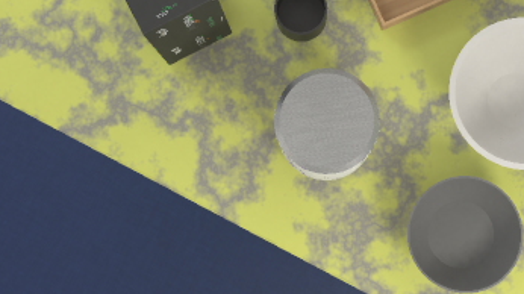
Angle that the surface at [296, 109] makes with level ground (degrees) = 0 degrees
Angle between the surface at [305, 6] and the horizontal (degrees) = 0 degrees
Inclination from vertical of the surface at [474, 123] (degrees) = 30 degrees
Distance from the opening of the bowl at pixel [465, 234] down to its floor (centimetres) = 3 centimetres
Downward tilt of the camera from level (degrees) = 86 degrees
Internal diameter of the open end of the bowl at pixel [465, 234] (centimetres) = 8 centimetres
